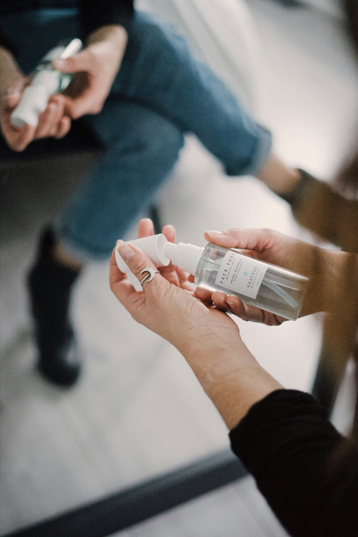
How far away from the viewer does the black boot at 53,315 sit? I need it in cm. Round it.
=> 83cm.
